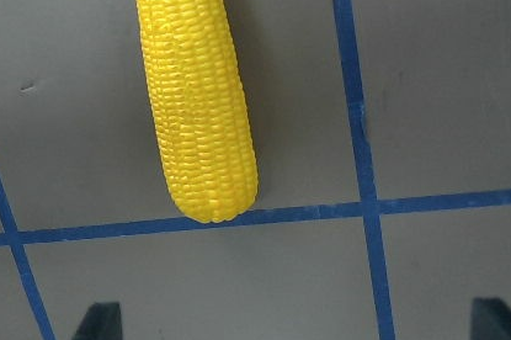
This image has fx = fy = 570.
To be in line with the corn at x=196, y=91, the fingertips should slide 3.8 cm left.
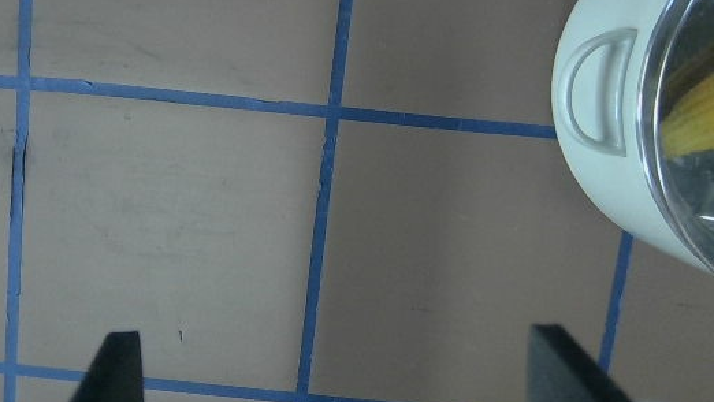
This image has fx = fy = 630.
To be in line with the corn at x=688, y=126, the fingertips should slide 25.6 cm right.
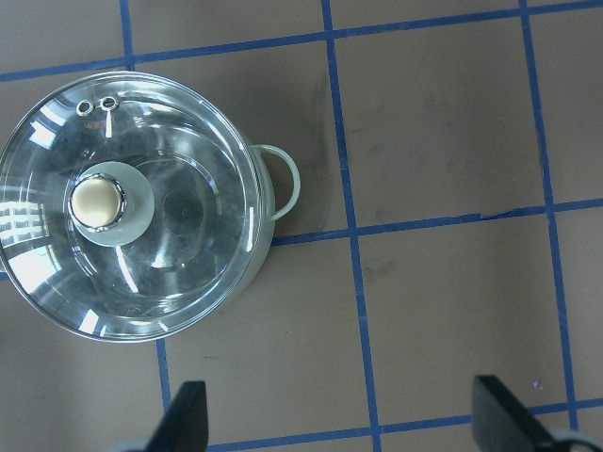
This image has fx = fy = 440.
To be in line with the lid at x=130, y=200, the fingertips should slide 14.9 cm left.
